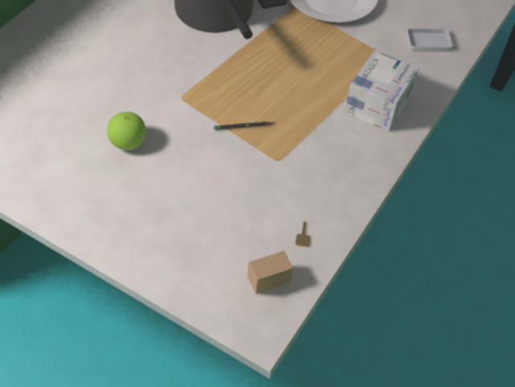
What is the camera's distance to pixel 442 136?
2761 millimetres

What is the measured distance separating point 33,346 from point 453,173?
4.657 feet

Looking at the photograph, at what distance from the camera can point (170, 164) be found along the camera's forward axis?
1692mm

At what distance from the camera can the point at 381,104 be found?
68.41 inches

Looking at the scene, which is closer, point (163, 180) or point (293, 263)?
point (293, 263)

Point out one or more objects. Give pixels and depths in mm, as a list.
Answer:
- tray [429, 39]: 1975 mm
- key [302, 238]: 1593 mm

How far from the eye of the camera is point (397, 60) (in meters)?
1.798

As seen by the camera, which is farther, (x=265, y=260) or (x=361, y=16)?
(x=361, y=16)

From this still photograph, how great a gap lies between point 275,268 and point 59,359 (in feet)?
3.097

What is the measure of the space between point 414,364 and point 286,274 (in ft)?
2.898

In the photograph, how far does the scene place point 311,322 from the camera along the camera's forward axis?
2.293 metres

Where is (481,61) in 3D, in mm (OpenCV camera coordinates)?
(832, -488, 3004)

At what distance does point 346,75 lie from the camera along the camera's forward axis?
1885 mm

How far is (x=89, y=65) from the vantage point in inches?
73.07

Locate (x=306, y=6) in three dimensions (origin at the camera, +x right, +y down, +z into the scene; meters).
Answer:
(0.123, -0.466, 2.017)

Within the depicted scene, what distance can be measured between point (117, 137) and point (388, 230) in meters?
1.118

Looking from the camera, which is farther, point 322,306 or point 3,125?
point 322,306

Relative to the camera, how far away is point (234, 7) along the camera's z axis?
181.6cm
